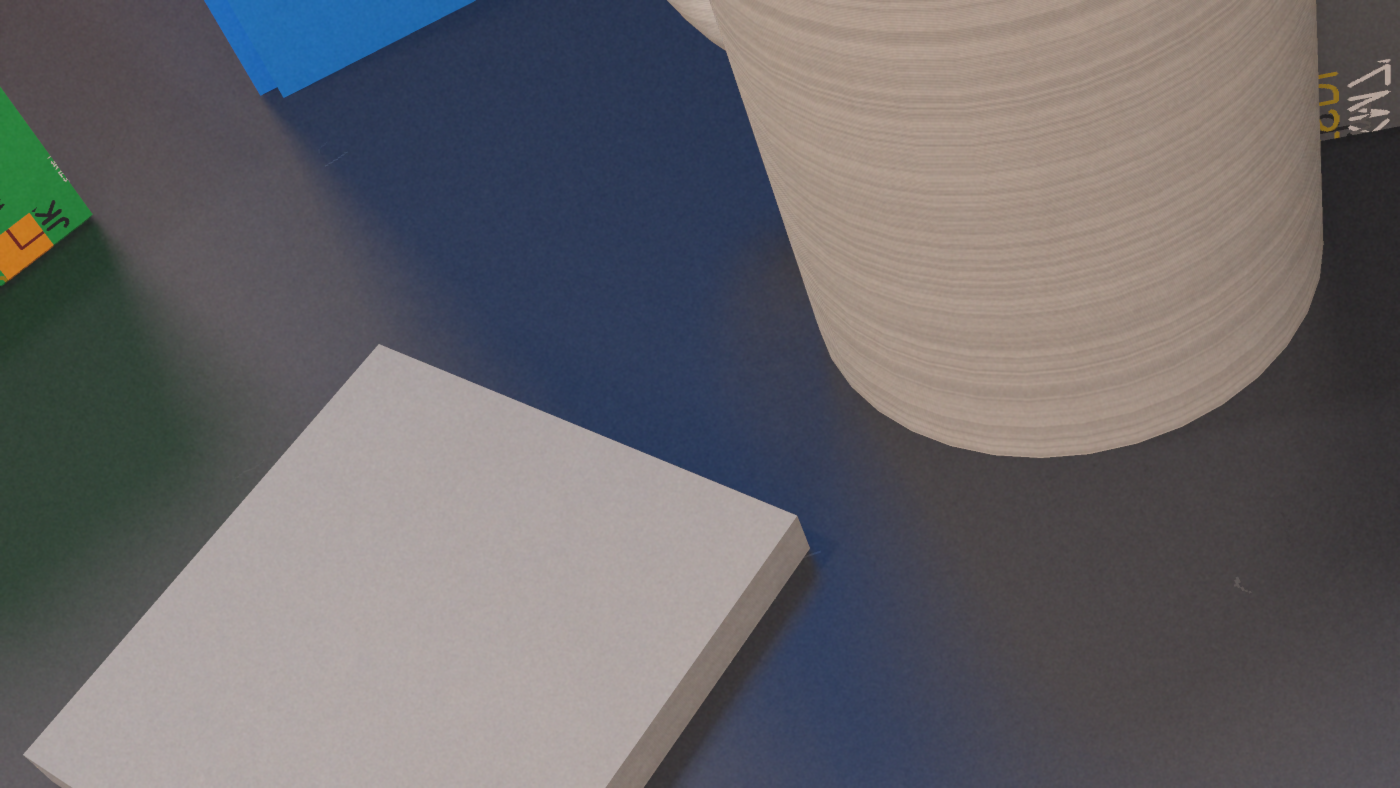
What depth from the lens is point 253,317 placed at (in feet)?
0.979

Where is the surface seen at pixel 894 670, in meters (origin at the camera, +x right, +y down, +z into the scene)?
(0.023, 0.033, 0.228)

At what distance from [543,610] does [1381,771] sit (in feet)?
0.326

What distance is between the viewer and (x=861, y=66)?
19.7 cm

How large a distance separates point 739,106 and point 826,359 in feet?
0.184

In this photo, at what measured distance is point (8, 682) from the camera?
265 mm

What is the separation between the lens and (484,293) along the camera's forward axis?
11.34 inches

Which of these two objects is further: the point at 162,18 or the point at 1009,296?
the point at 162,18

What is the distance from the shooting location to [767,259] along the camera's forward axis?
277mm

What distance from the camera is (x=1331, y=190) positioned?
0.257m

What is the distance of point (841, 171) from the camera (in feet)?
0.700

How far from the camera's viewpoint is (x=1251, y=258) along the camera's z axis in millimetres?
225

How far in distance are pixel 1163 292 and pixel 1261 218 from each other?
0.015 metres

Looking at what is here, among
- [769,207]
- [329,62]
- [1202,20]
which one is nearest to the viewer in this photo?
[1202,20]

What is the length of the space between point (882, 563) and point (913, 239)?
4.5 centimetres

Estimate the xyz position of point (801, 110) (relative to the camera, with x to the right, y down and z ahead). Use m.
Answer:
(0.011, -0.031, 0.210)

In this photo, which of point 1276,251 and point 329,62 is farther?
point 329,62

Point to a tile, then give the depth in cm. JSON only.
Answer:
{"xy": [434, 609], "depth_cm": 24.3}
